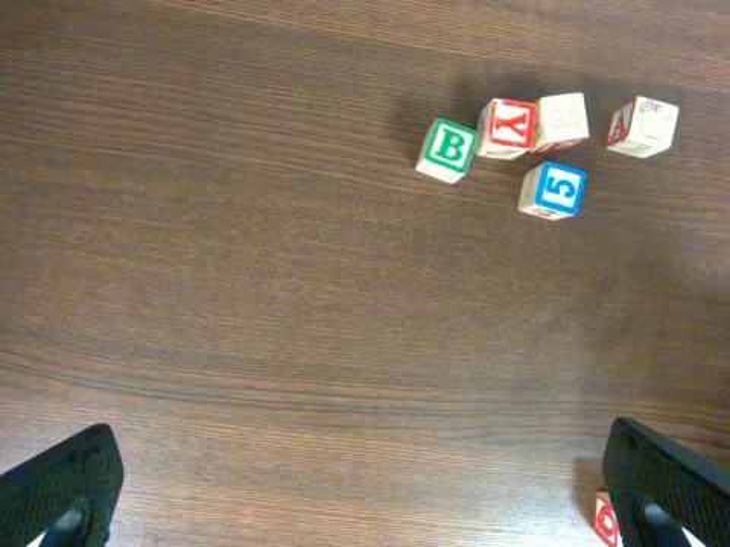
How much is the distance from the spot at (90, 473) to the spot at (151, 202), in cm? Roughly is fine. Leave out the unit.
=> 28
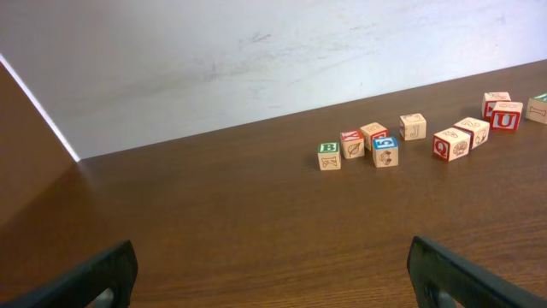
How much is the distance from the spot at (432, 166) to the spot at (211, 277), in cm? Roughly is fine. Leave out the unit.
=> 31
